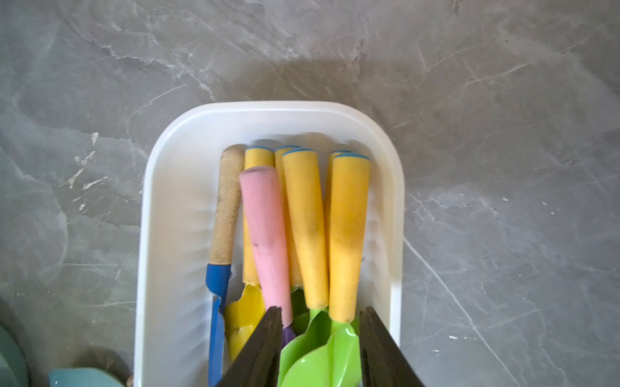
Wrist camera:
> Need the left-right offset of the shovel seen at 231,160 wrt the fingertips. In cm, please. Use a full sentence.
The TCP must translate sideways to align with the shovel seen at 231,160, by 7.2 centimeters to the left.
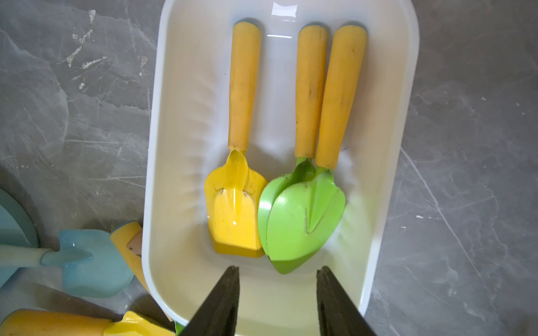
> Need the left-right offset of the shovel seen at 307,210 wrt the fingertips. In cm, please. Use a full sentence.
The TCP must translate sideways to align with the shovel seen at 307,210, by 2.6 centimeters to the right.
